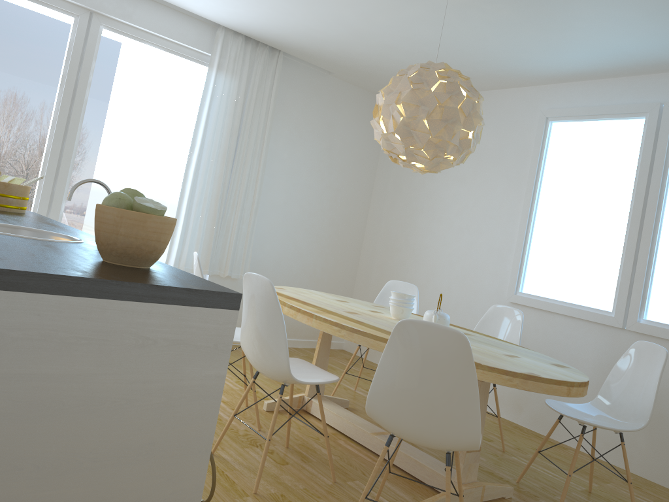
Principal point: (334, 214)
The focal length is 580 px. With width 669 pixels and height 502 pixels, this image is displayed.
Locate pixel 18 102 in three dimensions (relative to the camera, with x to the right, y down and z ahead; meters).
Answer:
(-2.26, -0.80, 4.14)

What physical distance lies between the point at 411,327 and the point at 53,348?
1.23 meters

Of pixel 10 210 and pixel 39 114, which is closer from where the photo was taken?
pixel 10 210

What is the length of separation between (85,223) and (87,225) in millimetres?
22

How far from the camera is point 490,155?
5.07 meters

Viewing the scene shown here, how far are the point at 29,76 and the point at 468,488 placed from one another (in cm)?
392

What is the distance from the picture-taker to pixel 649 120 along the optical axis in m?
4.02

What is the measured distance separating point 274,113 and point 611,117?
9.16 ft

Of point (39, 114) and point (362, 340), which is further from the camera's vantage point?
point (39, 114)

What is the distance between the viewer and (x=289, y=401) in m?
2.94

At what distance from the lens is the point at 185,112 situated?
492 cm

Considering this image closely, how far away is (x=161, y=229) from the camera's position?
4.82 feet

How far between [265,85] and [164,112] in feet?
3.09

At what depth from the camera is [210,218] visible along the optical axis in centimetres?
492

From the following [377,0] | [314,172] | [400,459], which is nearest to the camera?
[400,459]

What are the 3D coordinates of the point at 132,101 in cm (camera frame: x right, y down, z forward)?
(-162, -90, 464)

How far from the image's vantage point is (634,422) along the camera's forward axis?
116 inches

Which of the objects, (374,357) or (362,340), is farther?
(374,357)

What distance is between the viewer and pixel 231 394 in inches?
149

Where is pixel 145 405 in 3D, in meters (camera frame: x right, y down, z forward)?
(-0.41, 0.41, 1.24)

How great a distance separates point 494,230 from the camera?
4908 millimetres

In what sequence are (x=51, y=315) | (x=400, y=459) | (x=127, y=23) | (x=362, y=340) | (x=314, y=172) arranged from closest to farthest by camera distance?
1. (x=51, y=315)
2. (x=362, y=340)
3. (x=400, y=459)
4. (x=127, y=23)
5. (x=314, y=172)

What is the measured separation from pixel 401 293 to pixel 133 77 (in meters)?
2.83
